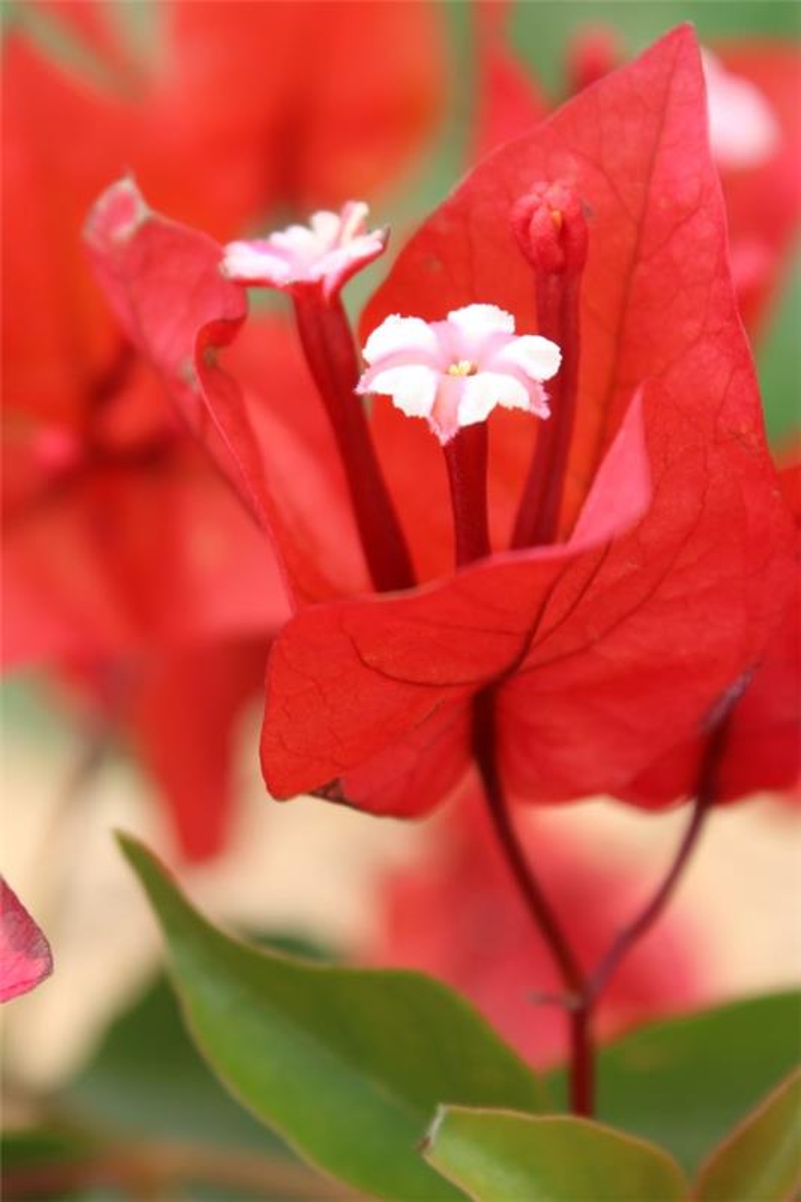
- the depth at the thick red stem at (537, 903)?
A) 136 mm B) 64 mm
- A)
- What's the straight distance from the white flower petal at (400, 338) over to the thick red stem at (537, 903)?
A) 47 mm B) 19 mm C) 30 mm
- C)
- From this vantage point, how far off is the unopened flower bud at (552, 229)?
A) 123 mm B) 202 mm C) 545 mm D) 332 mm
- A)
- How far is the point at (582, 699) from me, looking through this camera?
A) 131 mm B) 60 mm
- A)
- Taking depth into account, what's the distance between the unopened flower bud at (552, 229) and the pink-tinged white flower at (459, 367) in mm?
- 7 mm
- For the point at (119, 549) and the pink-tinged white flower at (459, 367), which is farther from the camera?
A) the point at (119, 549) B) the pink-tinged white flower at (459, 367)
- A)
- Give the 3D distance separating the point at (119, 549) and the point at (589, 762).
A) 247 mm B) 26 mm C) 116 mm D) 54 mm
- D)
